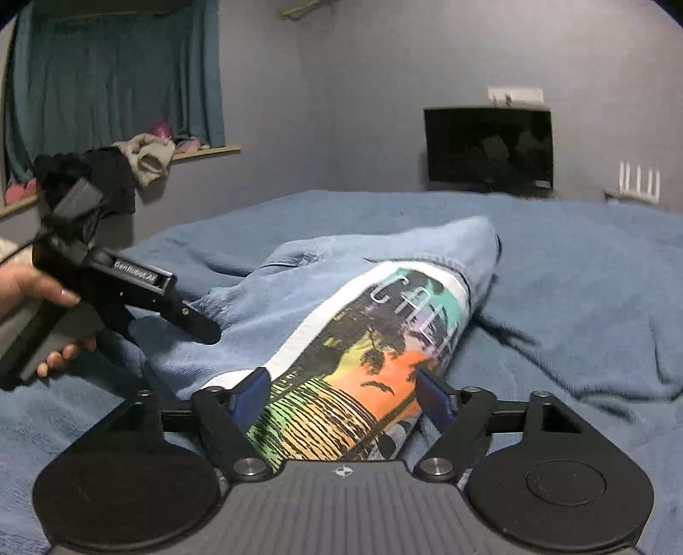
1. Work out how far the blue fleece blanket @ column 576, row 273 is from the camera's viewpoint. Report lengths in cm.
40.8 cm
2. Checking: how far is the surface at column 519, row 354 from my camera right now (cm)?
28.6 cm
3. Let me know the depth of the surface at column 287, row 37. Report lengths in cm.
224.1 cm
